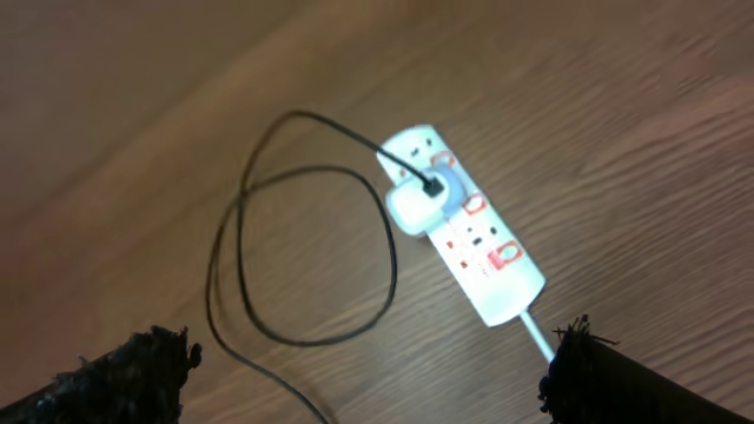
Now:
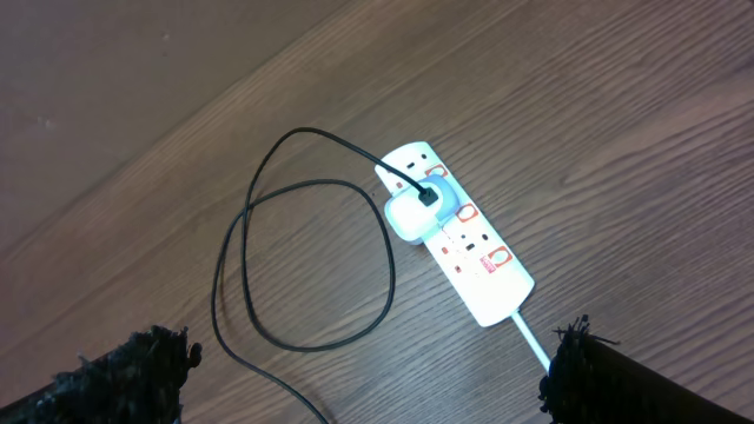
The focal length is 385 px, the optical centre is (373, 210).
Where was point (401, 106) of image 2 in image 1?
[405, 87]
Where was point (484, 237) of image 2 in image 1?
[493, 230]
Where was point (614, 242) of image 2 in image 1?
[633, 237]
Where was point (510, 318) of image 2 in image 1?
[518, 317]
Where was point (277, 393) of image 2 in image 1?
[274, 389]
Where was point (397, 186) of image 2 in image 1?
[400, 174]
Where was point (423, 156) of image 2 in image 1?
[428, 141]
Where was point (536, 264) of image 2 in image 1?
[548, 259]
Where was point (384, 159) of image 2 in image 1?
[386, 146]
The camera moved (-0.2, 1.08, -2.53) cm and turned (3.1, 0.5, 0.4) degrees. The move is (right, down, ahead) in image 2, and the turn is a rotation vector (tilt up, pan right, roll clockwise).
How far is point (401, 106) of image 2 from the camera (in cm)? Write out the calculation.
Match in image 1: (405, 87)
Lens distortion: small
Corrected for the turn = (405, 87) rotated by (-3.1, -0.5, -0.4) degrees = (400, 109)
Shift in y = 109 - 106 = 3 px, too small to triangulate
Estimated depth ~ 46.7 cm
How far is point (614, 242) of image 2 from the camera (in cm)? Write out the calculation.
Match in image 1: (633, 237)
Lens distortion: small
Corrected for the turn = (633, 237) rotated by (-3.1, -0.5, -0.4) degrees = (630, 256)
Shift in x = 630 - 614 = 16 px
Pixels from centre = 630 - 373 = 257 px
Depth = (focal length * move right - pixels from centre * move ahead) / shift = (385 * (-0.2) - 257 * (-2.53)) / 16 = (-77 - (-650.21)) / 16 = 573.21 / 16 = 35.8 cm
